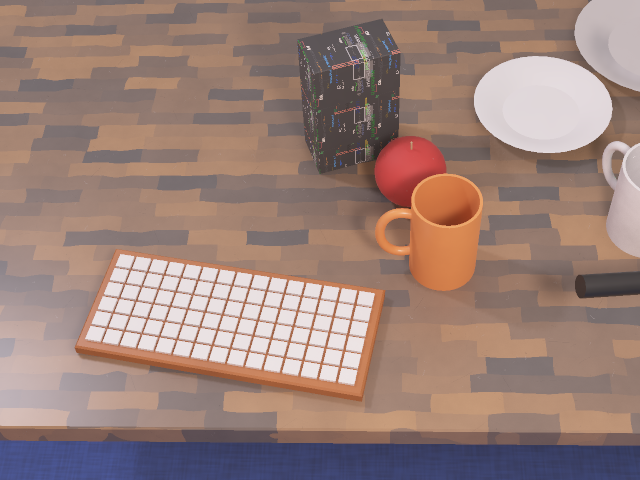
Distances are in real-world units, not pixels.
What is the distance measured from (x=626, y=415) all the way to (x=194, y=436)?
42.4 centimetres

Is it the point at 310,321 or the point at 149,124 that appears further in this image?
the point at 149,124

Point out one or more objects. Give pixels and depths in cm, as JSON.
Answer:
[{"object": "box", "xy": [349, 94], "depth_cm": 114.0}, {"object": "plate", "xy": [543, 104], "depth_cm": 127.4}]

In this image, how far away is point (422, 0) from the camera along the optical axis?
4.622 ft

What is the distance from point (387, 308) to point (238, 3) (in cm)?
53.6

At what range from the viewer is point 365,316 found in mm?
1081

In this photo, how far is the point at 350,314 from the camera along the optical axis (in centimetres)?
108.3

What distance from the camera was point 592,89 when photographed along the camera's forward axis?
4.171 ft

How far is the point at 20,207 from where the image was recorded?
121.4cm

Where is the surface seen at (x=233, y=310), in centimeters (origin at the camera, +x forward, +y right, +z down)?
(109.2, -9.0, 7.3)

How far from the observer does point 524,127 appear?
49.30 inches

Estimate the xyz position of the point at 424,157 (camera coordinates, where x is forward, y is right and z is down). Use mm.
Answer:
(1139, 114, -90)

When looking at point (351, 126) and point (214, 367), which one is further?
point (351, 126)

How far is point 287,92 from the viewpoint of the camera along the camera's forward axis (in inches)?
51.64

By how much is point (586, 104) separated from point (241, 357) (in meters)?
0.53

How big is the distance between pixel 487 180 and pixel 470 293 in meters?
0.16

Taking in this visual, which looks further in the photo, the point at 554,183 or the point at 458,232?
the point at 554,183

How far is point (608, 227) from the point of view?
1.15 meters
